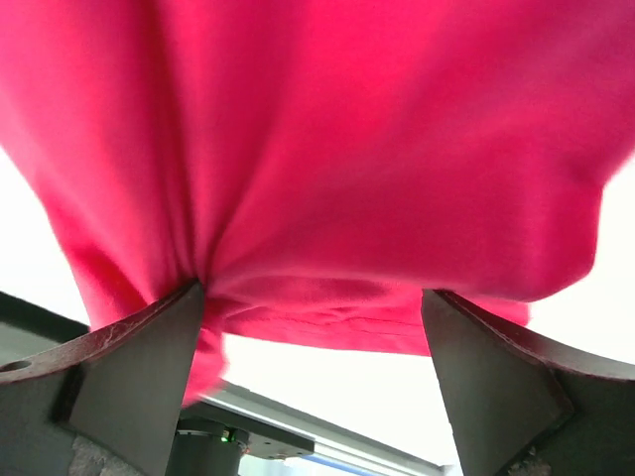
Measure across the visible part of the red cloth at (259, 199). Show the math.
Real span ≈ 17.3 cm
Endpoints: (40, 199), (599, 199)
Span in the image = 599 − 40 = 559 px
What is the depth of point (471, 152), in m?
0.106
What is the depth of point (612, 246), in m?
0.131
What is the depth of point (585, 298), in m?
0.155
